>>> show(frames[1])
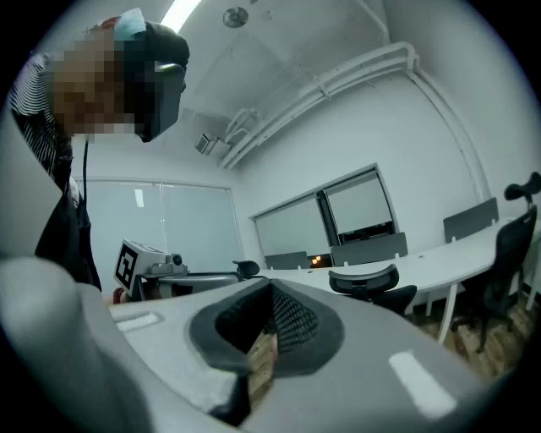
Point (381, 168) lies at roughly 1.09 metres from the camera.
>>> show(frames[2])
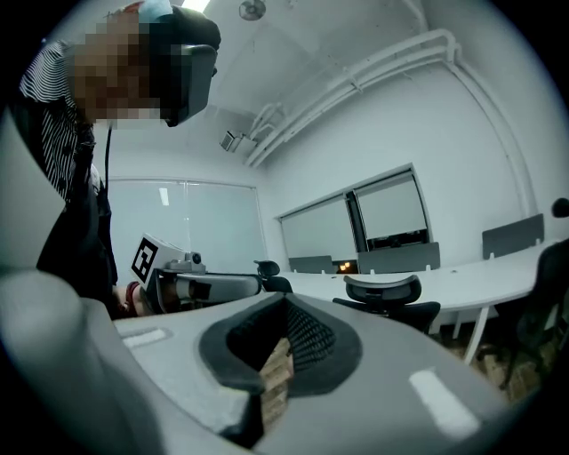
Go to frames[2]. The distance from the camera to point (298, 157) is 2.03 metres.
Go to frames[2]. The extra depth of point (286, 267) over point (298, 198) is 0.37 metres.
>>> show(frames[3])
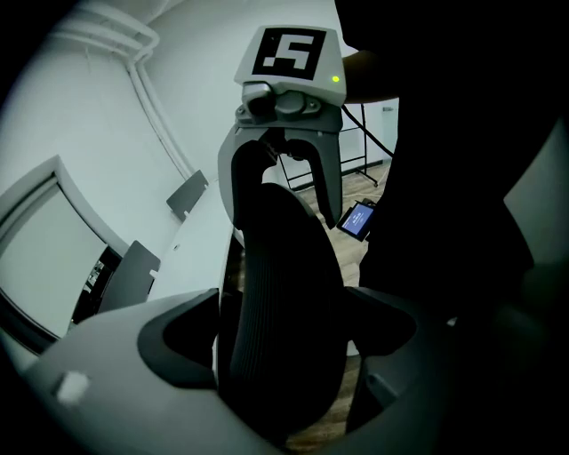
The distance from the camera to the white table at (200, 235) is 0.82 metres.
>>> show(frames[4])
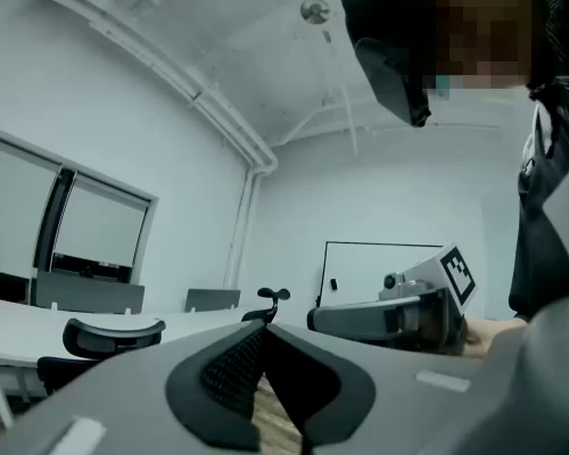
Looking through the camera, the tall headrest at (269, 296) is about 1.36 metres away.
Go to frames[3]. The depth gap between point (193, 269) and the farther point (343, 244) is 0.93 metres.
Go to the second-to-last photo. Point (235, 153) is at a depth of 0.13 metres.
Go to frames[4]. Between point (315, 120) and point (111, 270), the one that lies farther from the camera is point (315, 120).
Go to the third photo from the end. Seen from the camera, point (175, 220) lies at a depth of 1.49 metres.
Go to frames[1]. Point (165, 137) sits 1.64 metres from the camera.
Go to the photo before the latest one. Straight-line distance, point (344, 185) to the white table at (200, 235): 2.02 metres.
